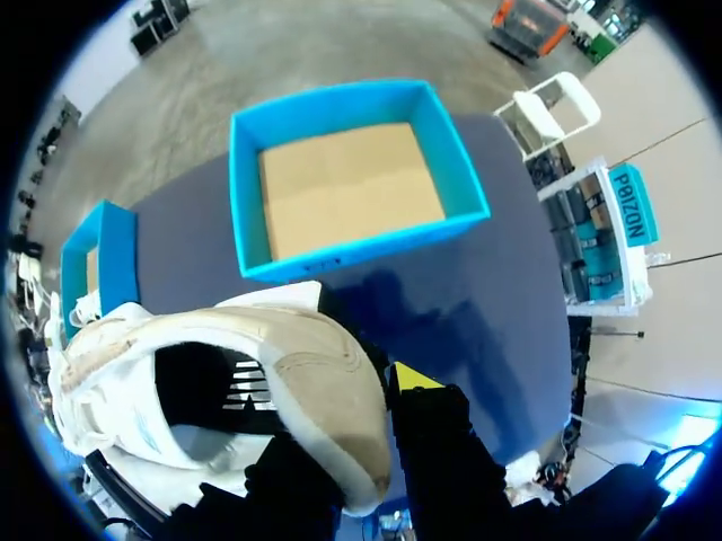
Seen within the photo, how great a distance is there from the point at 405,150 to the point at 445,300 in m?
0.33

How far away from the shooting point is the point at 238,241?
28.0cm

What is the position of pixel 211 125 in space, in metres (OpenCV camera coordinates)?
(-1.238, -1.136, 1.179)

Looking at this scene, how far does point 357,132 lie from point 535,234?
49.7 centimetres

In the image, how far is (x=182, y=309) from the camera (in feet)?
1.26

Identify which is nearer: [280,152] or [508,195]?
[280,152]

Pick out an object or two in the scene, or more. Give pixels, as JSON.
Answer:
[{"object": "shoe", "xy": [315, 372]}]

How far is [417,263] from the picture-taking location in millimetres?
453

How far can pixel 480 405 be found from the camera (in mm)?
443

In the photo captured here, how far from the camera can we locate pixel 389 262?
1.464ft

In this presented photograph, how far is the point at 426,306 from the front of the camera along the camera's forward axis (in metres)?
0.45

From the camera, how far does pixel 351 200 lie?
1.451ft

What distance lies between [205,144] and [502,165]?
1800 mm

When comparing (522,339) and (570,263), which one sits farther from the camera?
(570,263)

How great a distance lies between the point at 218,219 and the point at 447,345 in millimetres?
543

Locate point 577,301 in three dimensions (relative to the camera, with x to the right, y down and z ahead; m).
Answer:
(1.278, 0.156, 1.111)

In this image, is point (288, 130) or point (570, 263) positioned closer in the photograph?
point (288, 130)

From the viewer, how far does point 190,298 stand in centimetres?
38.9
